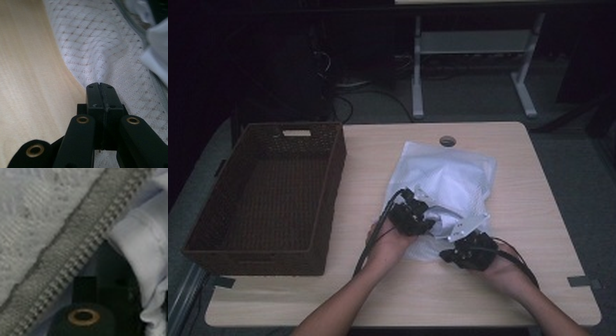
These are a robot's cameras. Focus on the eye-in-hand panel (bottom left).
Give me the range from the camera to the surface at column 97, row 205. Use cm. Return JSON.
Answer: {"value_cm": 8.7}
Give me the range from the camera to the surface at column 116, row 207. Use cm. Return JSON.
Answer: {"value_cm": 8.5}
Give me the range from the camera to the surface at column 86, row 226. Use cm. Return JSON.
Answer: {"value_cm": 8.8}
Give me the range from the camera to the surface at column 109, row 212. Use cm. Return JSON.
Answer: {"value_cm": 8.6}
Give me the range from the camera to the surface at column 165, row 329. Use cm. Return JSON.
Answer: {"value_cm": 8.0}
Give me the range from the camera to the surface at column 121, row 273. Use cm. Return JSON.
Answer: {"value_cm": 9.1}
